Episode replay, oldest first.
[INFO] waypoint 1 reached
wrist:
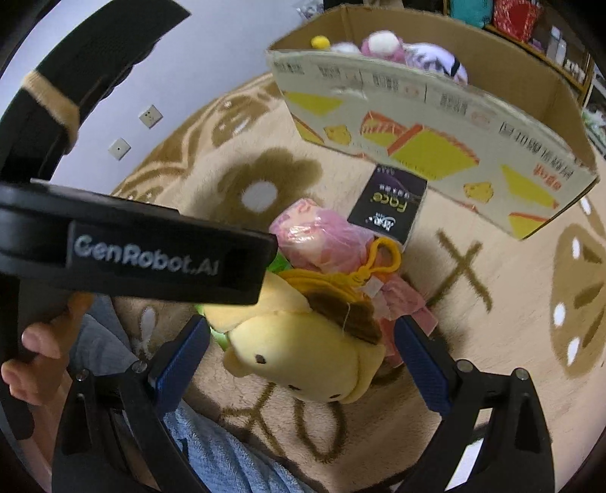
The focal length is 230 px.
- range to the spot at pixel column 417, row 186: 15.7 centimetres
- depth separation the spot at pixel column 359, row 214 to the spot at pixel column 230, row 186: 4.7 centimetres
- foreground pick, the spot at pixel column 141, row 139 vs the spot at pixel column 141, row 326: the spot at pixel column 141, row 326
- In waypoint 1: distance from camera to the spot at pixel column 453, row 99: 8.6 centimetres
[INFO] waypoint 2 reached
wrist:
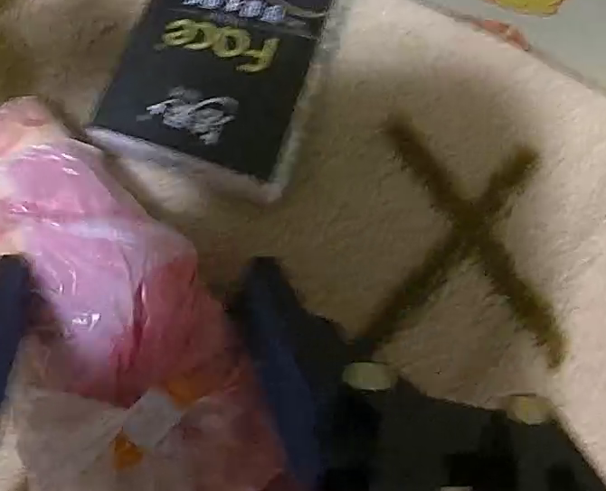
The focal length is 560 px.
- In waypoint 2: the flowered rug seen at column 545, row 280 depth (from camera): 11.5 centimetres
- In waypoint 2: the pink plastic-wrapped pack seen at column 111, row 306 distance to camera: 9.7 centimetres
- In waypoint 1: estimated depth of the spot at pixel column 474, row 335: 11.6 centimetres
